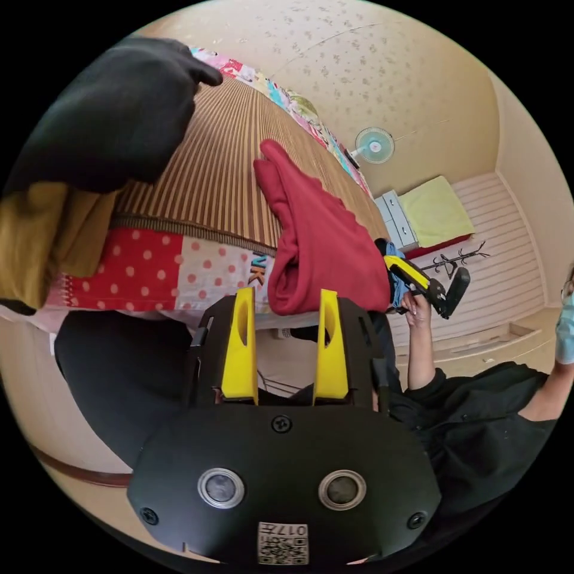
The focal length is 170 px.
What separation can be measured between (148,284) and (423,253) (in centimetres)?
294.2

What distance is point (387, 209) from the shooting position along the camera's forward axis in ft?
6.829

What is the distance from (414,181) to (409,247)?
1.060 meters

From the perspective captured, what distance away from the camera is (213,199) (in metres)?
0.176

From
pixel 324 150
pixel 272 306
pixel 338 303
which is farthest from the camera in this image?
pixel 324 150

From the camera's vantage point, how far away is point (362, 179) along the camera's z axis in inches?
53.66

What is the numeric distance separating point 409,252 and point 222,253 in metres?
2.776

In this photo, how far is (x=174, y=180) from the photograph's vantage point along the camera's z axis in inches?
5.55

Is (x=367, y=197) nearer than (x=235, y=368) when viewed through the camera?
No

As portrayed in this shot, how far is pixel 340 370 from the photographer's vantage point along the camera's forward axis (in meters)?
0.069

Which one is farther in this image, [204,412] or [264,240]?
[264,240]

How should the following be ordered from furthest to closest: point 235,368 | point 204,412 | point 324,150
point 324,150 → point 235,368 → point 204,412

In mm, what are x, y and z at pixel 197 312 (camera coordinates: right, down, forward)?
(-109, 23, 182)

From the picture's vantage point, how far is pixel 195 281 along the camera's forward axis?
0.160 m

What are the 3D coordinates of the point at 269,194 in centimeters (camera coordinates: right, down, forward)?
(-3.1, -15.9, 24.3)

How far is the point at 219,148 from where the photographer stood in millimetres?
199

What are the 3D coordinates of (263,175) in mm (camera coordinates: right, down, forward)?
(-43, -195, 239)

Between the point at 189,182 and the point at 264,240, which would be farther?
the point at 264,240

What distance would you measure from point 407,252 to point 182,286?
2804 mm

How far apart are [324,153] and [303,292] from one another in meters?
0.917

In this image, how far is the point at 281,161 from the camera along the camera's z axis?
255mm

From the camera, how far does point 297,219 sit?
244 millimetres

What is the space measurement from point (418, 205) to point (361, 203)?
1877 millimetres
